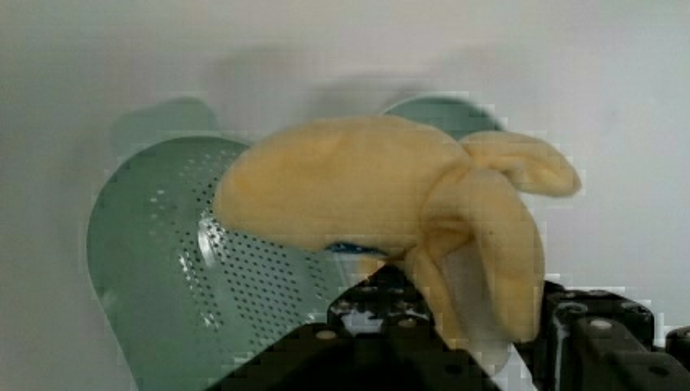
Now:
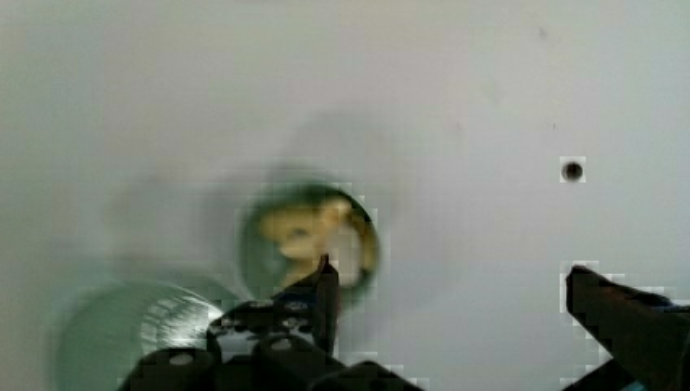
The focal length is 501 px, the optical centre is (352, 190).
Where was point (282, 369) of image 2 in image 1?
on the gripper
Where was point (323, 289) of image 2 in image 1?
on the gripper
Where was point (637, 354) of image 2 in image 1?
on the gripper
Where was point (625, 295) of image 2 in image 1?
on the gripper
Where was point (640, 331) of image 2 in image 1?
on the gripper
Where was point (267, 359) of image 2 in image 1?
on the gripper
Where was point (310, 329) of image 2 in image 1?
on the gripper
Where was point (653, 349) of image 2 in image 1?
on the gripper
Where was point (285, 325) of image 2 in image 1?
on the gripper
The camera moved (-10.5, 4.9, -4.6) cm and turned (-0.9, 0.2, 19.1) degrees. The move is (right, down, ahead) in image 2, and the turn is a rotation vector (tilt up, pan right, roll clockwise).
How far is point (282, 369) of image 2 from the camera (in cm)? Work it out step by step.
In image 1: it moves with the camera, so can't triangulate
Depth ≈ 9.2 cm
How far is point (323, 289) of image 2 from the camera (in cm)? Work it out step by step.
In image 1: it moves with the camera, so can't triangulate
Depth ≈ 13.7 cm
